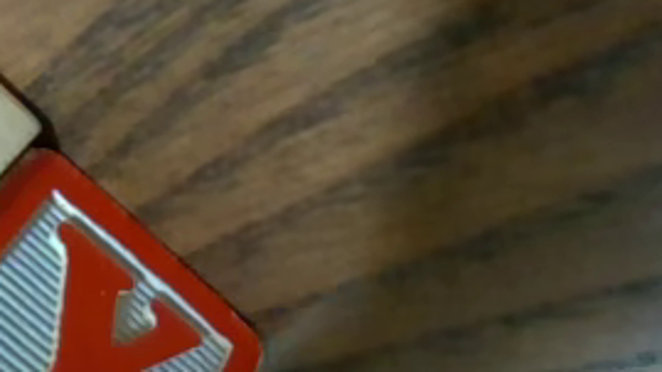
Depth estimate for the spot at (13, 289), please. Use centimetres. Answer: 6.1 centimetres.
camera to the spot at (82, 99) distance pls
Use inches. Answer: The camera is 2.6 inches from the spot at (82, 99).
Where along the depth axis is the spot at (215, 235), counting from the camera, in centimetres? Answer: About 7.2 centimetres from the camera.
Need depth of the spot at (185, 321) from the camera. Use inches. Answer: The depth is 2.8 inches.
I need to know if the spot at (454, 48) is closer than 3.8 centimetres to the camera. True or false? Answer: false
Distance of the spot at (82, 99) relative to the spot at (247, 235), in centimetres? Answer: Somewhere around 1.9 centimetres.
